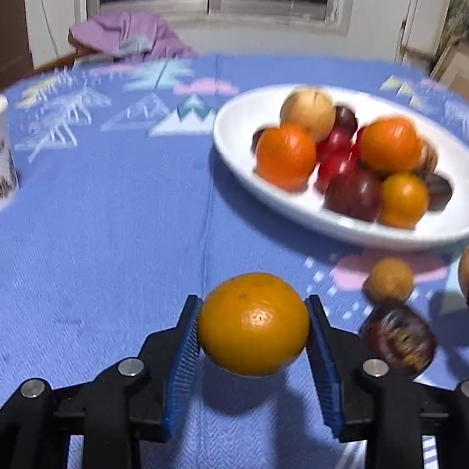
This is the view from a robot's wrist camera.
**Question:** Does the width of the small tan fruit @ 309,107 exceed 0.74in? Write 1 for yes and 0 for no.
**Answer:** 1

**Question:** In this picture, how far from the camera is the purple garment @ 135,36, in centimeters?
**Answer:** approx. 90.3cm

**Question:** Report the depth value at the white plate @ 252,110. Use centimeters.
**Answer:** approx. 32.2cm

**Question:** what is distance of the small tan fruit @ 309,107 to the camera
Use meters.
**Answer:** approx. 0.238m

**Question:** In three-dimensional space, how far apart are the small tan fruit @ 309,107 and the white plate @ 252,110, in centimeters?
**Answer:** approx. 9.8cm

